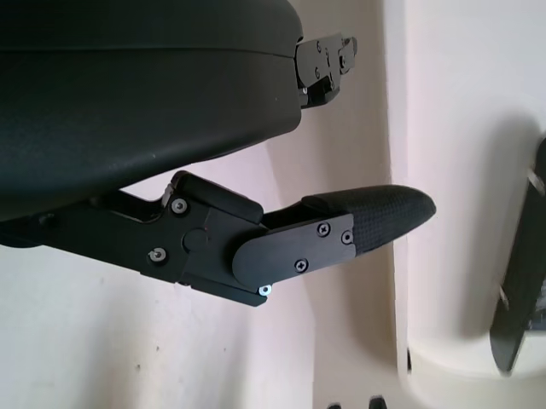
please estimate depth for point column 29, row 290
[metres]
around 0.169 metres
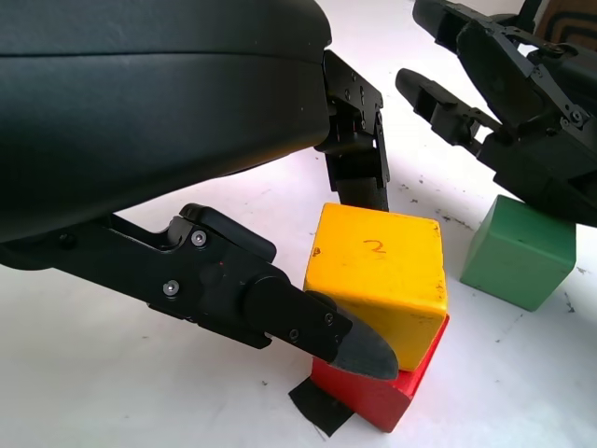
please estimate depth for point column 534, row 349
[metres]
around 0.225 metres
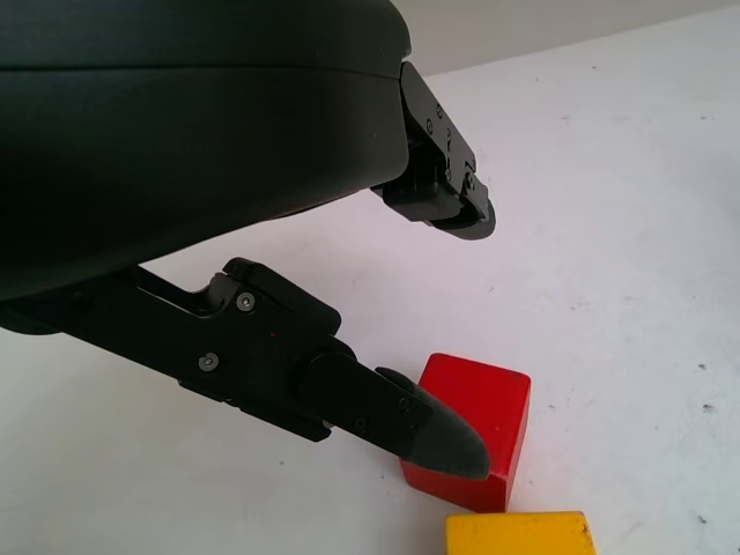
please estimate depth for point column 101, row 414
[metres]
around 0.287 metres
